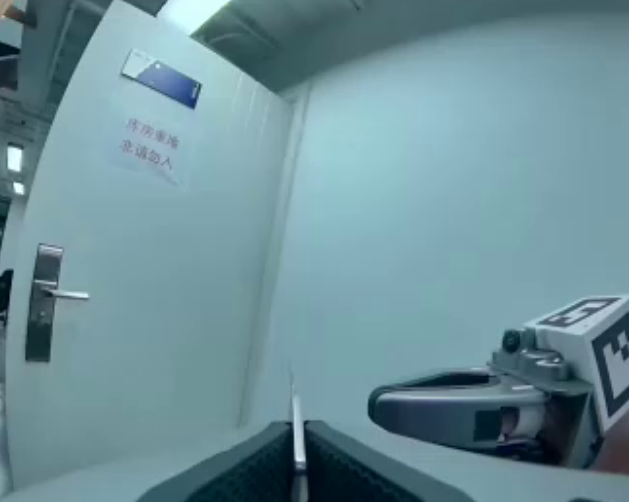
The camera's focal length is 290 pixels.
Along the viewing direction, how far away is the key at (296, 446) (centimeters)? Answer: 9
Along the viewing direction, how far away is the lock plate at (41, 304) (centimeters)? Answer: 64
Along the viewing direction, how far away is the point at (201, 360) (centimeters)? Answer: 104
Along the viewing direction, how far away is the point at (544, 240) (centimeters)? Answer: 72
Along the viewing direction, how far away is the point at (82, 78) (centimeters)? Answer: 71
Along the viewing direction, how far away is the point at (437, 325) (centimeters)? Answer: 84
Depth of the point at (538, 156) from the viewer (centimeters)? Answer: 77
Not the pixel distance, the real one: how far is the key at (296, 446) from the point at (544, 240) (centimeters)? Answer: 91
